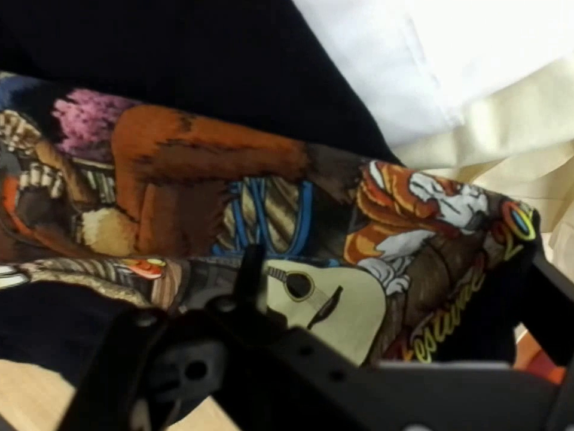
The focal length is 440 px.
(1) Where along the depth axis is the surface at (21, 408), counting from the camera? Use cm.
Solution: It's about 38.7 centimeters away.
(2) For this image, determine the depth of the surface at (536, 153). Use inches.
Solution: 10.8 inches.
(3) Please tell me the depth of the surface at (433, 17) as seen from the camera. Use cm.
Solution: The camera is 18.1 centimeters from the surface at (433, 17).
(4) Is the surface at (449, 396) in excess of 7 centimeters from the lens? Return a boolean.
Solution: true
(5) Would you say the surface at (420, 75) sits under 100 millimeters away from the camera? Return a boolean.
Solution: false
